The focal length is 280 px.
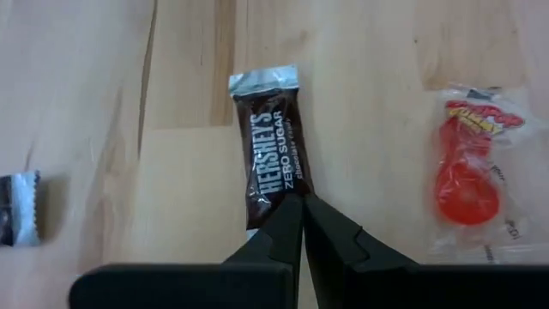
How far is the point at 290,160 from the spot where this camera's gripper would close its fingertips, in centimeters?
1.9

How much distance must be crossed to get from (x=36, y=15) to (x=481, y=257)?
247 millimetres

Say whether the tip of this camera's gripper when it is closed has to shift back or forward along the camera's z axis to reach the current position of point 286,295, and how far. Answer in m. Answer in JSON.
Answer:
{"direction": "back", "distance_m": 0.073}

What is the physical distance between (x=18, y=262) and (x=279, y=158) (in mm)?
122

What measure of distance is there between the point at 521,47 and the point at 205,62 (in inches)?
5.82

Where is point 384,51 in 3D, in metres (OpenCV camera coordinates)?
(0.051, -0.050, 0.131)

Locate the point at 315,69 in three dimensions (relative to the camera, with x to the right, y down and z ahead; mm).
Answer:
(18, -41, 131)

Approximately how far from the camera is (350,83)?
0.420ft

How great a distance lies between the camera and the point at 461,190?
0.107m

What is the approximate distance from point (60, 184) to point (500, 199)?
18.6 centimetres

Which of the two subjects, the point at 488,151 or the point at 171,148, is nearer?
the point at 488,151

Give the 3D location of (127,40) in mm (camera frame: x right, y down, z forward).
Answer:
(-78, -61, 144)

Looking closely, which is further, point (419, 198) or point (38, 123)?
point (38, 123)

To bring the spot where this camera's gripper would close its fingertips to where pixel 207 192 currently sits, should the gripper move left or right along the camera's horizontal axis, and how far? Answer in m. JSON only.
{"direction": "left", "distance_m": 0.040}

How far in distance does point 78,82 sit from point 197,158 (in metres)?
0.077

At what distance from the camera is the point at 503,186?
0.110m

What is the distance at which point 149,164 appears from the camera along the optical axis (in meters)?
0.126

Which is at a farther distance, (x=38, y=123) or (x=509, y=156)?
(x=38, y=123)

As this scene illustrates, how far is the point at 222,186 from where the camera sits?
12.1 centimetres

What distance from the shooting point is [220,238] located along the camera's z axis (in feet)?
0.378

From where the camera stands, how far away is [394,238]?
0.360 feet

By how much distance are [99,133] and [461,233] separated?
165 mm

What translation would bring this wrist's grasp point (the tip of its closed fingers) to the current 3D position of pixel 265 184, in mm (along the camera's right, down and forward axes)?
(-15, -8, 0)

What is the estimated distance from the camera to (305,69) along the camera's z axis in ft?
0.433

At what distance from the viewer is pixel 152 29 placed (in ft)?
0.475
